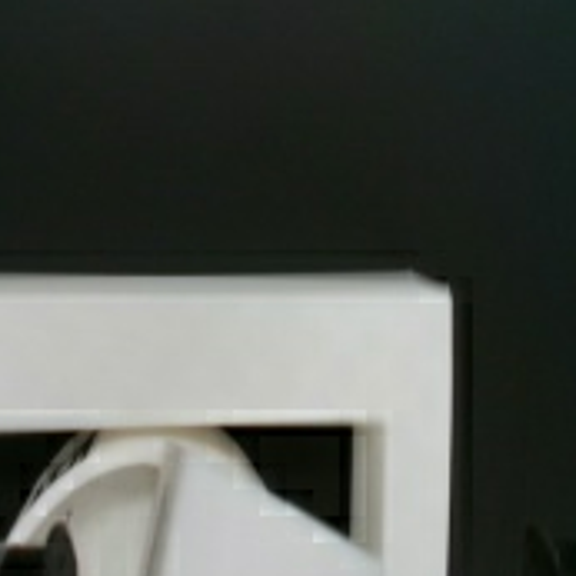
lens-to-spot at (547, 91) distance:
0.19 m
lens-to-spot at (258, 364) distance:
0.14 m
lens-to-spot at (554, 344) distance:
0.19 m
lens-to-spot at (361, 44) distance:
0.17 m
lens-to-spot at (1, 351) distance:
0.13 m
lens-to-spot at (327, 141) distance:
0.17 m
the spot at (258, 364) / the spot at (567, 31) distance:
0.13 m
